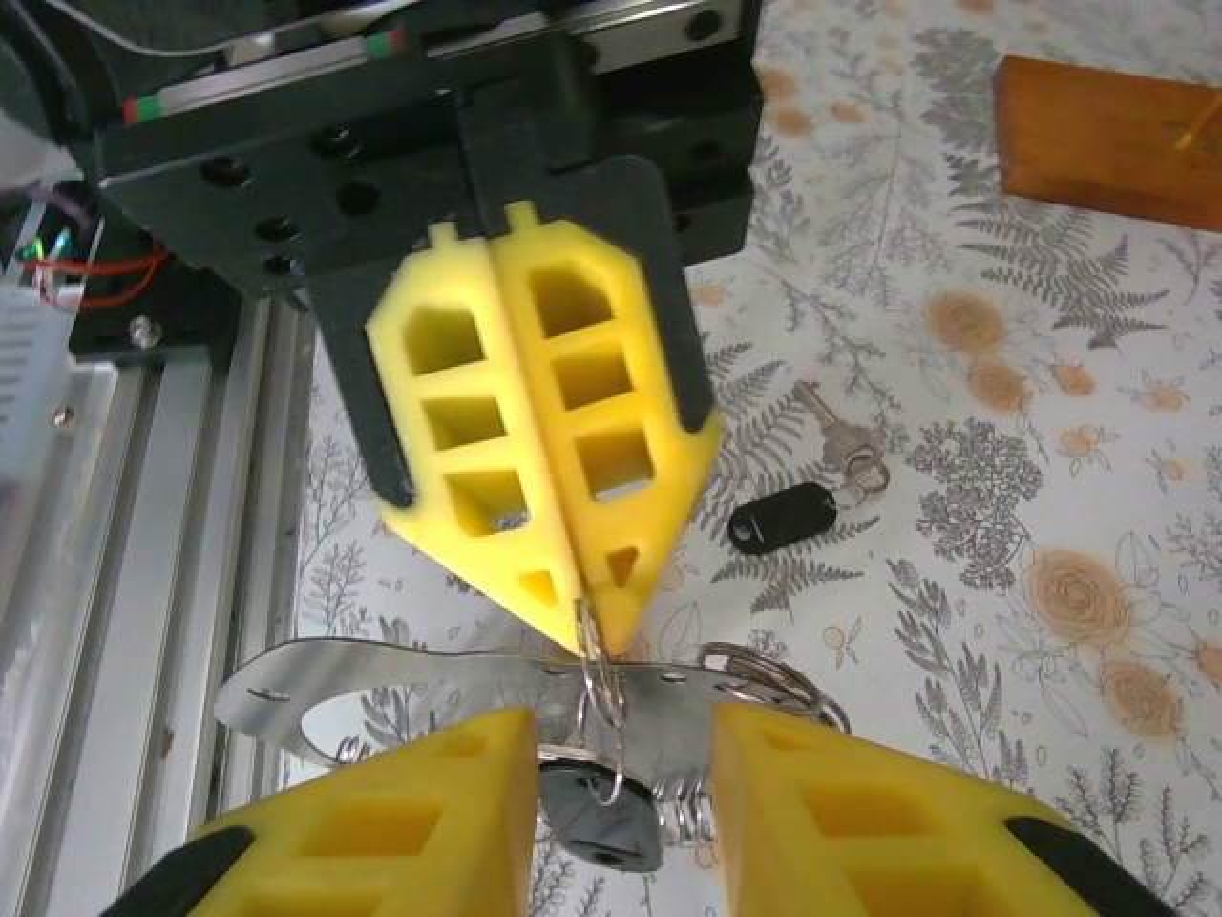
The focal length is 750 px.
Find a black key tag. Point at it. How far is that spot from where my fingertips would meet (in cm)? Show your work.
Where the fingertips would meet: pixel (626, 742), depth ≈ 9.3 cm
Black key tag: pixel (795, 514), depth ≈ 30.9 cm
Forward = object depth − fingertip depth = 30.9 − 9.3 = 21.6 cm
Right of the fingertips ≈ 7.3 cm
Down from the fingertips ≈ -1.2 cm
Distance = √(forward² + right² + down²) = √(21.6² + 7.3² + (-1.2)²) = 22.8 cm
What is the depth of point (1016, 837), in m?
0.06
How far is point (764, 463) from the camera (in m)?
0.33
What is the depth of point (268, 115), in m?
0.10
